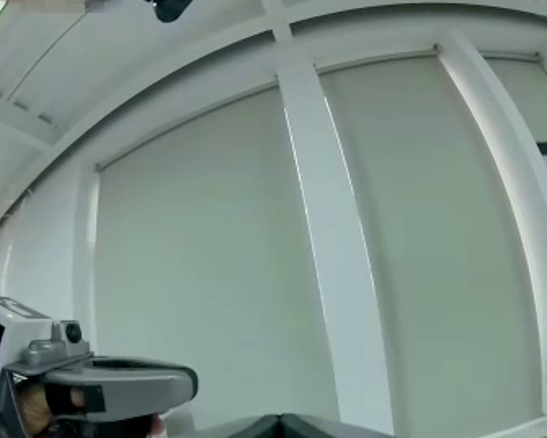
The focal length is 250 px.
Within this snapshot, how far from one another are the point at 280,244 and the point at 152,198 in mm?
899

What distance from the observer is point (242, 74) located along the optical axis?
4.793 ft

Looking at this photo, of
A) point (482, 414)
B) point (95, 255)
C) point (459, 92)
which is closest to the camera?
point (482, 414)

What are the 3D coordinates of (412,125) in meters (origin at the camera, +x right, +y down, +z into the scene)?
(0.704, -0.518, 1.199)

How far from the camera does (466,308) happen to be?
0.832 meters

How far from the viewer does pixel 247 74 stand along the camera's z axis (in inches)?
57.57

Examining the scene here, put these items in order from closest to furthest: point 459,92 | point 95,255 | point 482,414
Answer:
point 482,414, point 459,92, point 95,255

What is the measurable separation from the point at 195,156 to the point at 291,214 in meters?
0.738

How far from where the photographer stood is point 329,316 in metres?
0.873

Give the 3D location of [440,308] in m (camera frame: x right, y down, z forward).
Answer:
(0.708, 0.343, 0.866)

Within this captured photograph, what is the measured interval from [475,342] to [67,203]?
8.564ft

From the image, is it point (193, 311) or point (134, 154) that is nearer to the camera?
point (193, 311)

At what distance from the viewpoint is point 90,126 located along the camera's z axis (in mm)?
1622

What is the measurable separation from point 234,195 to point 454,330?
4.036 ft

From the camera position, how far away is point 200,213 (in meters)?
1.344

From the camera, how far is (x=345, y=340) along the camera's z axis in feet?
2.699

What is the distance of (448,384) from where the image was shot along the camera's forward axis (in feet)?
2.410

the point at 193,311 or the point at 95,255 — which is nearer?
the point at 193,311

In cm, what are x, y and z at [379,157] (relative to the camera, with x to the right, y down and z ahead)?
(51.3, -31.7, 118.3)

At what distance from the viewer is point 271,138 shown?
1374 millimetres

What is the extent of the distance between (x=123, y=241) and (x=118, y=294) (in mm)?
346

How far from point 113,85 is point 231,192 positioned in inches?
46.47

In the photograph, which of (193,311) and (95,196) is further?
(95,196)
